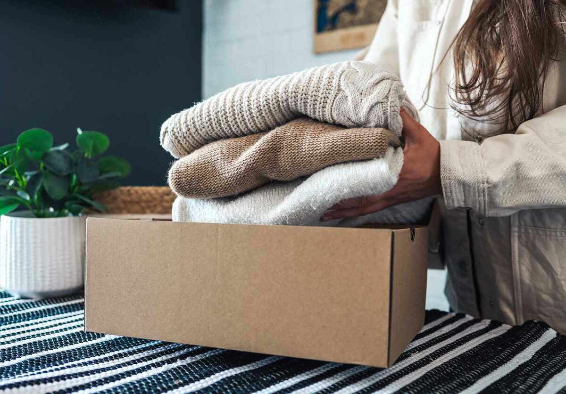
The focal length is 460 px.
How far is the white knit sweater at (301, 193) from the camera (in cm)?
48.5
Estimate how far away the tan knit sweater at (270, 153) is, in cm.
46.8
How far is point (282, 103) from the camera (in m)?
0.471
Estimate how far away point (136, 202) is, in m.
0.952
